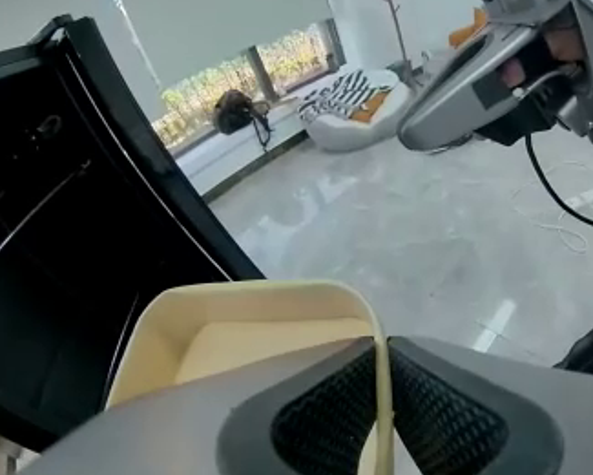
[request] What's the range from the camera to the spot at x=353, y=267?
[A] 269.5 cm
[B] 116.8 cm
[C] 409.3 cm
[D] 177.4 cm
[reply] [B] 116.8 cm
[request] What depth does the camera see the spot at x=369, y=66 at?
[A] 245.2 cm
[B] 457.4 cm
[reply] [A] 245.2 cm
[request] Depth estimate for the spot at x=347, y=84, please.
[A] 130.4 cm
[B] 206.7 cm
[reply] [B] 206.7 cm
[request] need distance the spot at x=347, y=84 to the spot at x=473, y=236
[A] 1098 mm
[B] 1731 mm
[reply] [B] 1731 mm
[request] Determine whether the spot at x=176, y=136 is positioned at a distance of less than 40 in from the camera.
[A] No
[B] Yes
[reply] [A] No
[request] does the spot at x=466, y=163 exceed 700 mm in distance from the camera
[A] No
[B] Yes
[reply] [B] Yes
